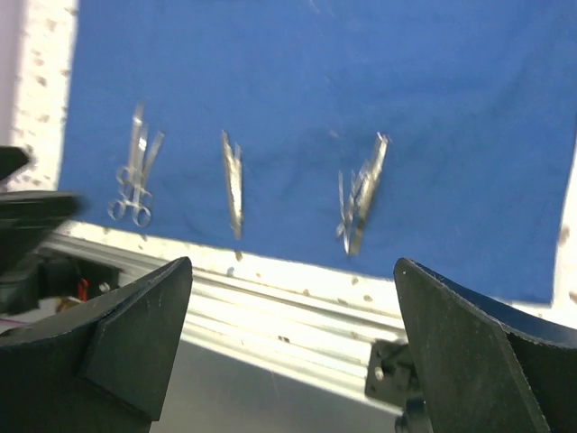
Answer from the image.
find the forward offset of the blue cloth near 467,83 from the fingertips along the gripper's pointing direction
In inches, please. Around 10.4 in.
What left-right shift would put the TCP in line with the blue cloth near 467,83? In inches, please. Right by 7.1 in.
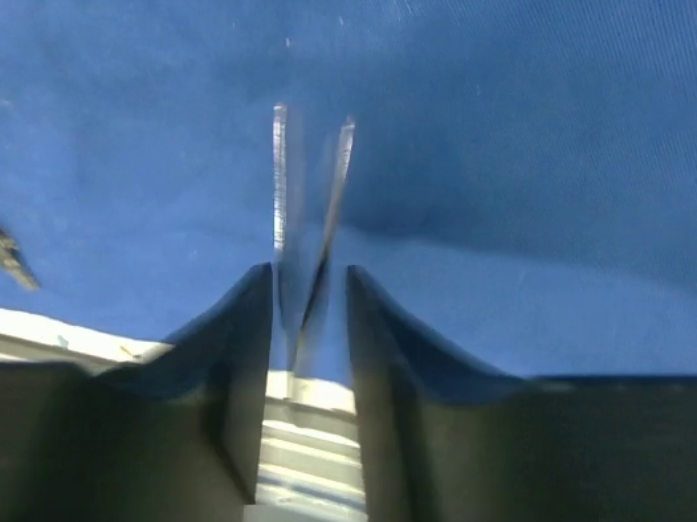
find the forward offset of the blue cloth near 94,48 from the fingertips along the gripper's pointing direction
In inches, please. Around 1.9 in.
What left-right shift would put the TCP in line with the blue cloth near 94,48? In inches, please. Left by 2.4 in.
